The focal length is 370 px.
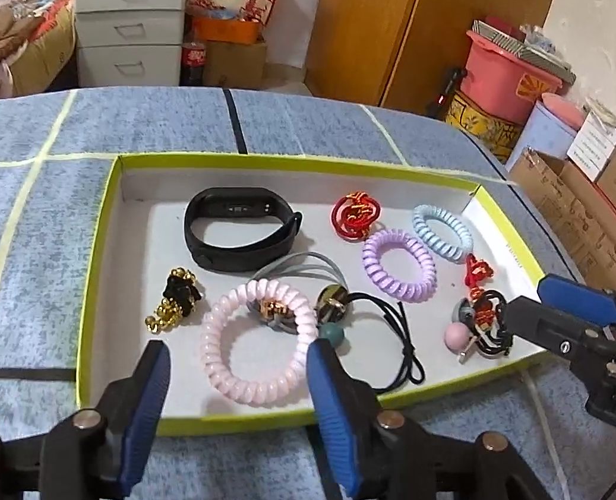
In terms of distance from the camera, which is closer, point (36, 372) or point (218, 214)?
point (36, 372)

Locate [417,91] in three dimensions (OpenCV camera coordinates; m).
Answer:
(0.370, -0.497, 1.059)

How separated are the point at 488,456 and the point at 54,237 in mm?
219

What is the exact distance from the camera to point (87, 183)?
0.204 meters

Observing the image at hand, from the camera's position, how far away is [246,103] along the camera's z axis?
32.8cm

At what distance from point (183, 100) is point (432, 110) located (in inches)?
39.28

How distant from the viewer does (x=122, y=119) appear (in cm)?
26.4

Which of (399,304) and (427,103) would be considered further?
(427,103)

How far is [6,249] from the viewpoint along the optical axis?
0.152m

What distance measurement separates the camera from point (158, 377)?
9.6 centimetres

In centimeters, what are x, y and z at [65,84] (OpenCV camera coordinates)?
(-79.3, -58.2, 94.6)

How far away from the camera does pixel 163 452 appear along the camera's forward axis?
12.0cm

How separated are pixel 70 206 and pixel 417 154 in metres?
0.313

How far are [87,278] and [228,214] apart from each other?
3.95 inches

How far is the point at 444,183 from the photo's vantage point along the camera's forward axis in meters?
0.272

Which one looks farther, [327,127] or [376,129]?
[376,129]

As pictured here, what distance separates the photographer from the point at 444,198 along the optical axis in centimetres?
28.0
